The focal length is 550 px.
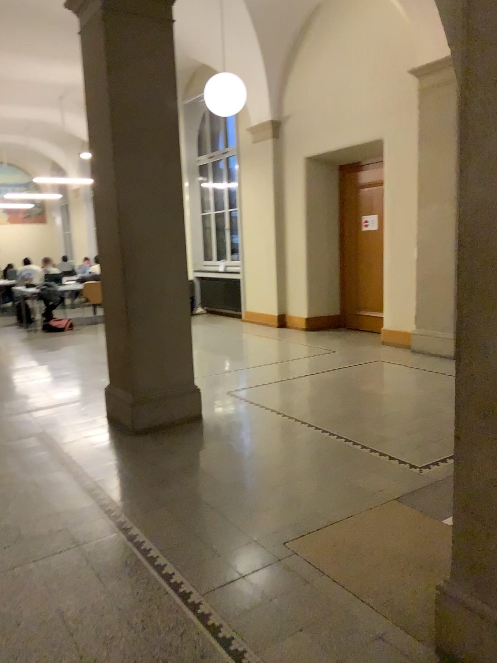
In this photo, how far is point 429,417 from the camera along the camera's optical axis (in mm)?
4203

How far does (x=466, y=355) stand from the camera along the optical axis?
5.40 ft

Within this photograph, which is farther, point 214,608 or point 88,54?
point 88,54

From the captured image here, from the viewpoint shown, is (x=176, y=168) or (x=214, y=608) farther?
(x=176, y=168)

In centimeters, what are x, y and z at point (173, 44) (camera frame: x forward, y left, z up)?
(411, 55, 209)

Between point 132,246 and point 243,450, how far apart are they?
5.57 ft

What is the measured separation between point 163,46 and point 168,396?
2.59 metres

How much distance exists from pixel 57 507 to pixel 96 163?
2572mm

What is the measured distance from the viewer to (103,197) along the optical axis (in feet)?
13.7

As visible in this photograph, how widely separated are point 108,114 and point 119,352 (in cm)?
175

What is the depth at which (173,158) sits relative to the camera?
4145 millimetres

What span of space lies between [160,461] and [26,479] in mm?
841

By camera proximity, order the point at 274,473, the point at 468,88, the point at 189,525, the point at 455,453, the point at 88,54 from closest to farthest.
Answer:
the point at 468,88, the point at 455,453, the point at 189,525, the point at 274,473, the point at 88,54

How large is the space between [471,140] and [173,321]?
3050mm

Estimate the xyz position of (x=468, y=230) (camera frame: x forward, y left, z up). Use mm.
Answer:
(1583, -637, 270)

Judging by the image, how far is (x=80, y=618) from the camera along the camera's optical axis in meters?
2.12

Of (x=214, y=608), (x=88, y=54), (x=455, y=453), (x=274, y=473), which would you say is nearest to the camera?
(x=455, y=453)

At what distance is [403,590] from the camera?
7.23 ft

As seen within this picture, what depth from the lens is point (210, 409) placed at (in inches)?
188

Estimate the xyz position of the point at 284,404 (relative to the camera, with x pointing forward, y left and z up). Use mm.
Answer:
(4785, -325, -695)

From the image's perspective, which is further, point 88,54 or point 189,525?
point 88,54

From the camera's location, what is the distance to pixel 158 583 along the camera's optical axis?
2.33 m

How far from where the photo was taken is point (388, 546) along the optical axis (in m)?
2.52
